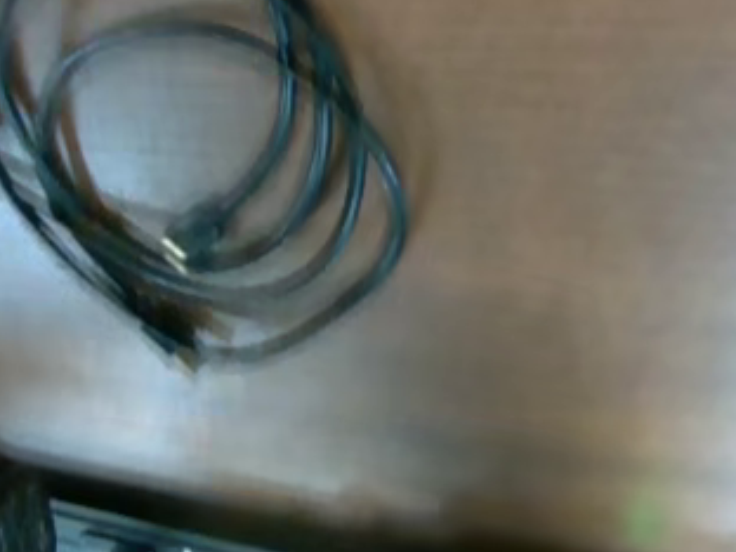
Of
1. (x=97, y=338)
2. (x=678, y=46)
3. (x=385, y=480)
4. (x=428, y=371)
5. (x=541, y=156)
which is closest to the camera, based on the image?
(x=678, y=46)

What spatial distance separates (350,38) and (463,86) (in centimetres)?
4.1

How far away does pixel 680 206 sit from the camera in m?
0.230

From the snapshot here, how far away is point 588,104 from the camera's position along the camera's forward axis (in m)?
0.226

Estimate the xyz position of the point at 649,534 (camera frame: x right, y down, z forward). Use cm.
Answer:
(11.1, 10.1, 29.7)

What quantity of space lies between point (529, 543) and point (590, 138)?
0.596 ft

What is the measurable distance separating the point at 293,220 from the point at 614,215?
0.388 ft

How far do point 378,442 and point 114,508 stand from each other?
185mm

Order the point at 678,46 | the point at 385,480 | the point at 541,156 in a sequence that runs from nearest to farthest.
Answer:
the point at 678,46, the point at 541,156, the point at 385,480

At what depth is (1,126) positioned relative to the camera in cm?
32.9

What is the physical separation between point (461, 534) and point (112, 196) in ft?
0.678

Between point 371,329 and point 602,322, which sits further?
point 371,329

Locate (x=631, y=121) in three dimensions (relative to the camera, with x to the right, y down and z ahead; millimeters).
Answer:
(80, -47, 224)

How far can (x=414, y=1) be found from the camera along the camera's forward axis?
0.233 meters

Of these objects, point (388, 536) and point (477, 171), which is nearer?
point (477, 171)

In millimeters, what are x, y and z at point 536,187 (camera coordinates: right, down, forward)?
(56, -29, 246)

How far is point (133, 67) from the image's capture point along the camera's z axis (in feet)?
0.944

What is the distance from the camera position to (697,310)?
24.4 cm

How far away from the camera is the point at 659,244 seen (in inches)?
9.39

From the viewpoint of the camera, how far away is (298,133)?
0.273 metres

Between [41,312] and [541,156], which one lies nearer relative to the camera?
[541,156]

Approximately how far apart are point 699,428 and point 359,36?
17.9cm

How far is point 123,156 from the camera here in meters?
0.310
